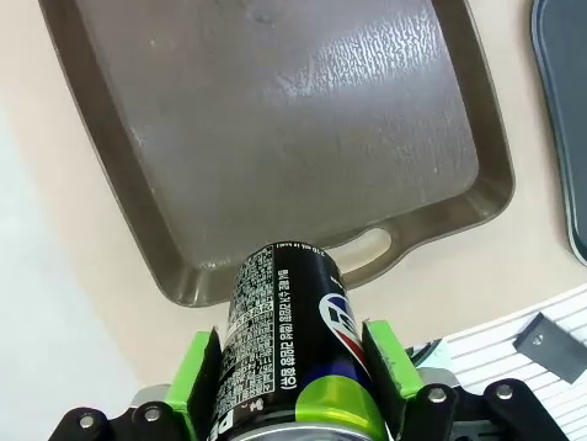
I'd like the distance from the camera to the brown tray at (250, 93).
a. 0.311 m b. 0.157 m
a

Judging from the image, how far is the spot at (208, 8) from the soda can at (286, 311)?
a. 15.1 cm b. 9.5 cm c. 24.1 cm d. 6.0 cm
c

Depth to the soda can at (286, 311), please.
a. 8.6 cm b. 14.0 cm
b

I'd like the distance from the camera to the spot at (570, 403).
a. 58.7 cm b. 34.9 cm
a

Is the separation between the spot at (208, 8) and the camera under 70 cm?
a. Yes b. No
a

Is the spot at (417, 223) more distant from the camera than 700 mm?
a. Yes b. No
b

